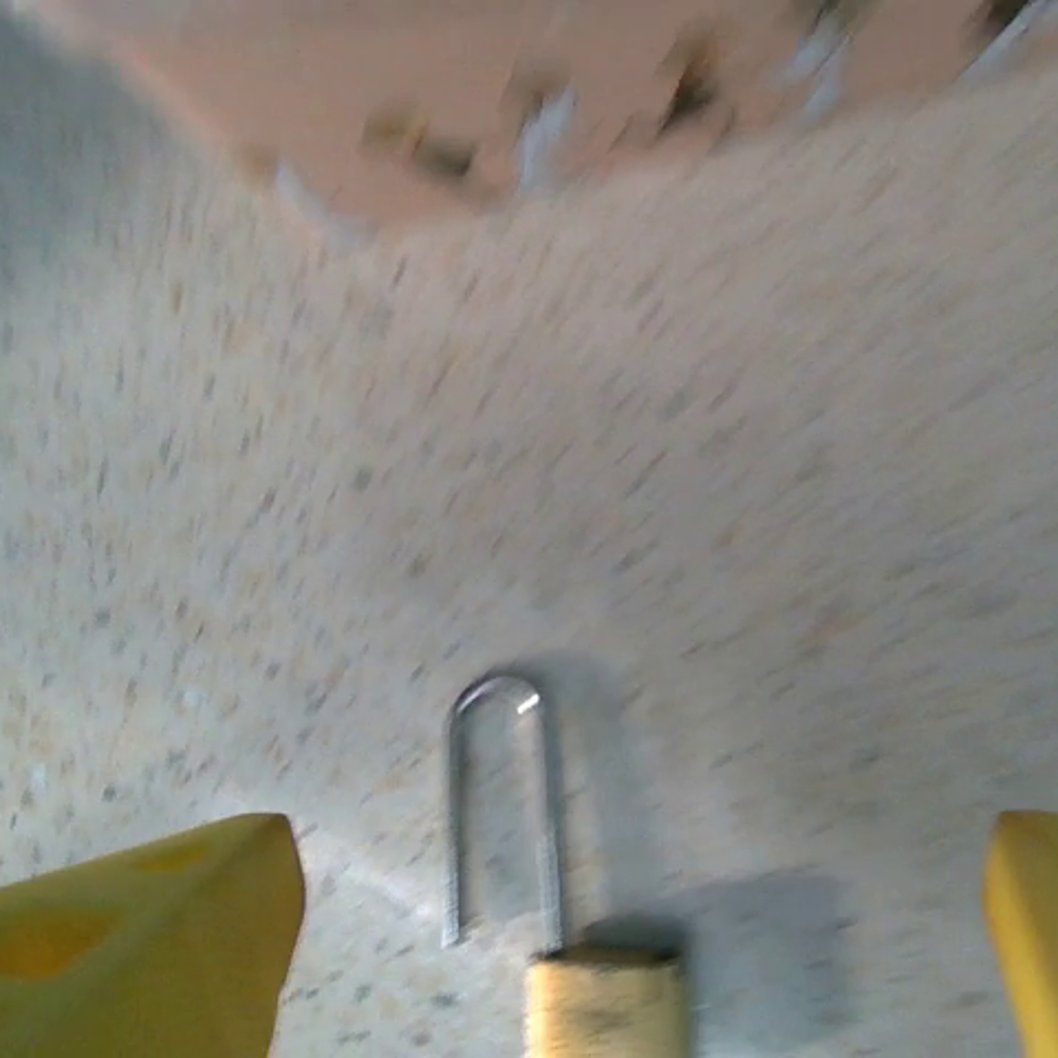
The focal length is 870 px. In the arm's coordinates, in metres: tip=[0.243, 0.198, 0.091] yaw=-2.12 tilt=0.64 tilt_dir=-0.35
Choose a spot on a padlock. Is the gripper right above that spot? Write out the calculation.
Padlock: at (598, 1001)
Spot straight below the gripper: (701, 779)
Error right in the picture ≈ -0.018 m
Error up in the picture ≈ -0.039 m
Picture right, in the arm's axes = (cos(yaw), sin(yaw)) = (cos(-2.12), sin(-2.12)) = (-0.522, -0.853)
Picture up, in the arm's axes = (-sin(yaw), cos(yaw)) = (0.853, -0.522)
Move = error right × picture right + error up × picture up = -0.018 × (-0.522, -0.853) + (-0.039) × (0.853, -0.522) = (-0.024, 0.036) m
New position = tip + move = (0.243, 0.198) + (-0.024, 0.036) = (0.219, 0.234) m
Length of the move = √((-0.024)² + 0.036²) = 0.043 m
Lined up (within 0.02 m)? 0.043 ≥ 0.02, so no
